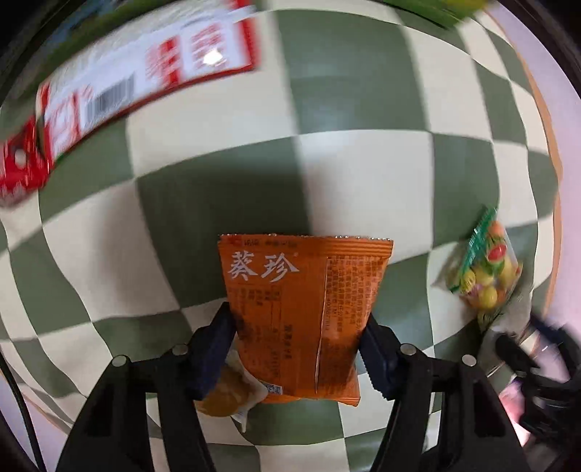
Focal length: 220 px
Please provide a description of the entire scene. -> A black gripper is positioned around a shiny orange packet above a green and white checkered surface. Several other packaged items are scattered around it, including a red and white item bearing a barcode and a small, colorful packet. A pale pinkish area is visible beyond the edge of the checkered surface.
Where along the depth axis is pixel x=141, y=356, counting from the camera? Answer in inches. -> 4.5 inches
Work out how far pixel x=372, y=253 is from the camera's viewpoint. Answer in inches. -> 2.9 inches
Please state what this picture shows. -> The picture shows a black gripper at an orange packet on a green and white checkered surface, with other packaged items nearby.
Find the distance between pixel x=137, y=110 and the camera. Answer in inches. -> 3.2 inches
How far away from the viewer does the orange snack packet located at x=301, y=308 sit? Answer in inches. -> 3.2 inches
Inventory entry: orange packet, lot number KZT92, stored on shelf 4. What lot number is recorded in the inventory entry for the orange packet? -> The recorded lot number is KZT92.
